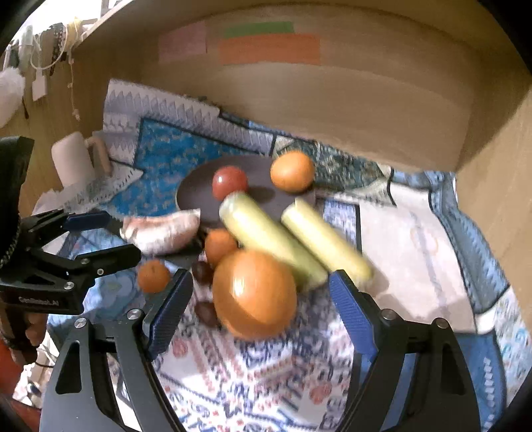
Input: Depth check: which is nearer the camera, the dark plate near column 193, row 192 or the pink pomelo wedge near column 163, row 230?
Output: The pink pomelo wedge, it seems.
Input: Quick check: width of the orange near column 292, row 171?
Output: About 6.3 cm, judging by the image.
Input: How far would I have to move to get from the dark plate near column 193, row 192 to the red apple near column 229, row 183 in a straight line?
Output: Straight line: 6.9 cm.
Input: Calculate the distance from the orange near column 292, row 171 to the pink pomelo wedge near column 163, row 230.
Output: It comes to 17.2 cm.
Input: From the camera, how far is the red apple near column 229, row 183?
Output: Close to 25.1 cm.
